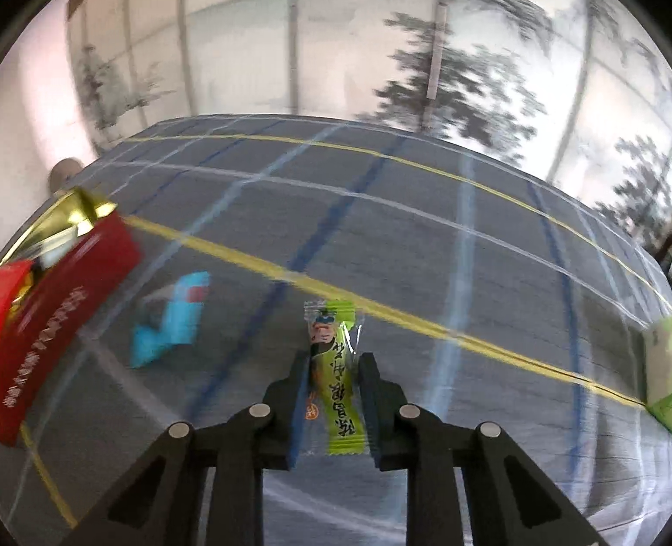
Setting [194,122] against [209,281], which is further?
[194,122]

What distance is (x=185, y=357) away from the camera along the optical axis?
0.12 meters

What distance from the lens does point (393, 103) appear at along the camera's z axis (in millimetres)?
724

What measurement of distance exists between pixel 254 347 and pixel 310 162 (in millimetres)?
219

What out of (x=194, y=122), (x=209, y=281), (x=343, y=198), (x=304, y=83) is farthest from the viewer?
(x=304, y=83)

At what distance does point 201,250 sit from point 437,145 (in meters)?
0.35

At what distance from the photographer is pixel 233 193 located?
23.3 centimetres

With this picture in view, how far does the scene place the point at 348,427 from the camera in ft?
0.31

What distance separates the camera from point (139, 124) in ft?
3.49

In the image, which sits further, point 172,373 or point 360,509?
point 172,373

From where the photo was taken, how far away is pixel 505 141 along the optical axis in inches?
26.52

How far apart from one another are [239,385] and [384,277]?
107 millimetres

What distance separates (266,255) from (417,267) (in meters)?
0.10

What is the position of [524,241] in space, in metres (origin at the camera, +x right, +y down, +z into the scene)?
(0.177, -0.032, 0.207)

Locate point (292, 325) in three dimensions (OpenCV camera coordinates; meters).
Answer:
(-0.024, 0.028, 0.141)

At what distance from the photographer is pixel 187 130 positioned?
16.50 inches

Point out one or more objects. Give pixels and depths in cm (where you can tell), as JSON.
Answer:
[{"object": "green candy stick", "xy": [339, 380], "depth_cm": 10.5}, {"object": "blue twisted candy", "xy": [173, 319], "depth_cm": 11.3}, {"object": "green packet", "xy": [666, 375]}]

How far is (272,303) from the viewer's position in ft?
0.49
